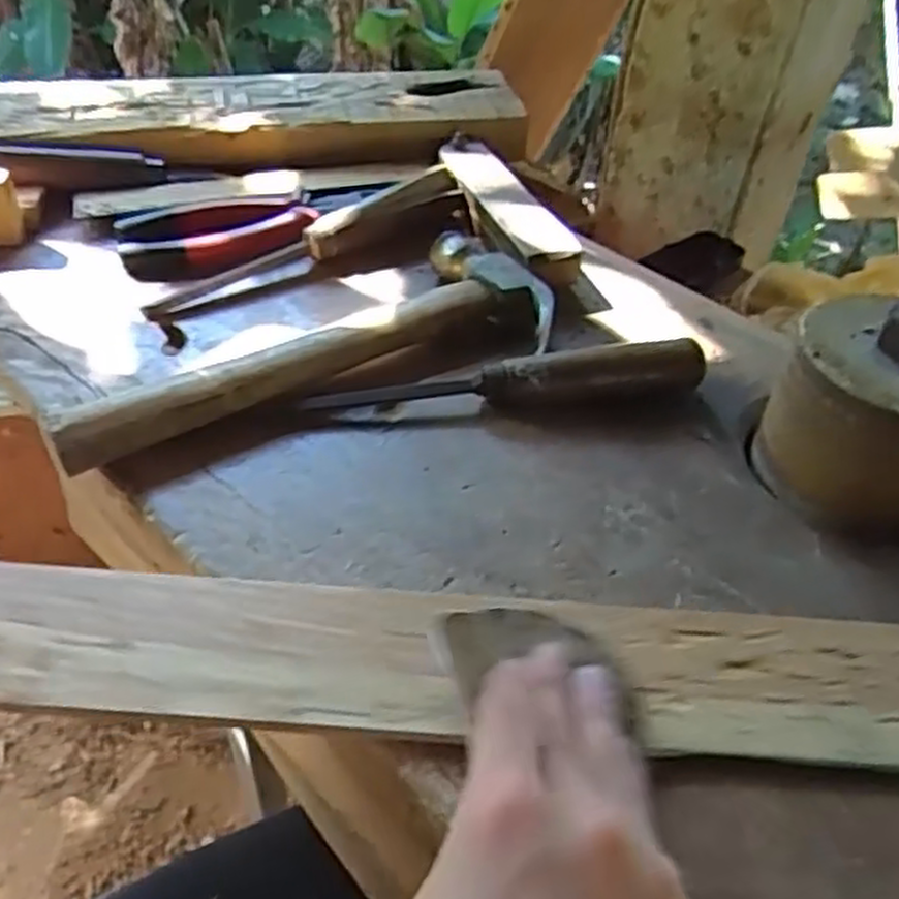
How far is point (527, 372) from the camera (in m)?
0.43
